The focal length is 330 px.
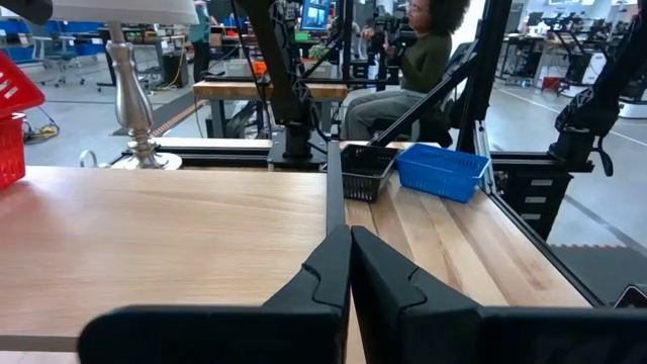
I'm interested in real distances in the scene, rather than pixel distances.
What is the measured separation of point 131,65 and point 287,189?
1.445 feet

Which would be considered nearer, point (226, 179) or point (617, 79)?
point (226, 179)

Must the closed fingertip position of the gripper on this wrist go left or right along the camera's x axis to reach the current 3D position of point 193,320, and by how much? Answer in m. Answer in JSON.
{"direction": "left", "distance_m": 0.024}

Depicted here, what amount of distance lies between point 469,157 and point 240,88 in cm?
138.0

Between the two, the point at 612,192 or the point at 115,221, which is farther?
the point at 612,192

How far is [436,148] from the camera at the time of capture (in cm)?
66.6

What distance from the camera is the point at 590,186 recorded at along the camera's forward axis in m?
2.98

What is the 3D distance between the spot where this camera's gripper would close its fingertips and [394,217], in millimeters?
452

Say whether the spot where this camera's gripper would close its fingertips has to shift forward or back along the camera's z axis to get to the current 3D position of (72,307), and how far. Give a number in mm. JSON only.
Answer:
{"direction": "forward", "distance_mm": 63}

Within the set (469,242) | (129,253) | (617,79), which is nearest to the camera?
(129,253)

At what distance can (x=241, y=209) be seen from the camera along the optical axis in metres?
0.27

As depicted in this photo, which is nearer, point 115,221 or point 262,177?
point 115,221

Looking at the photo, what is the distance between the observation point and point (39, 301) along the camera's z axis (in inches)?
6.91

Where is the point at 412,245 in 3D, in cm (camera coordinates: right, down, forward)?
(12.8, 8.9, 48.1)

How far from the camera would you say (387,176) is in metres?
0.62

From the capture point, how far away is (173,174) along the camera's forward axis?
1.063ft

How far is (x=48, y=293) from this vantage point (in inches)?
7.12

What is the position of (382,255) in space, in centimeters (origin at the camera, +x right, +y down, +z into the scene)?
(1.4, 1.7, 8.0)

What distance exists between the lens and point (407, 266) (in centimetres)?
7.3

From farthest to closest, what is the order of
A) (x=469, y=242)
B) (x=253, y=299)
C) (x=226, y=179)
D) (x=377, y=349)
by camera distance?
1. (x=469, y=242)
2. (x=226, y=179)
3. (x=253, y=299)
4. (x=377, y=349)

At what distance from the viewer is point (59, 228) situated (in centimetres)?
23.8

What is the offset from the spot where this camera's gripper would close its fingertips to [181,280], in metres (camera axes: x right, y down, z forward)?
(-0.096, 0.038, 0.084)

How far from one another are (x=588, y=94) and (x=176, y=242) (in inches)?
32.03

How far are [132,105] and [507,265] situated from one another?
0.65m

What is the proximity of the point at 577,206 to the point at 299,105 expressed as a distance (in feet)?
9.64

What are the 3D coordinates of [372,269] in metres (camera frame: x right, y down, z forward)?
(0.011, 0.019, 0.075)

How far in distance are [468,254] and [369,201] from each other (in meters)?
0.19
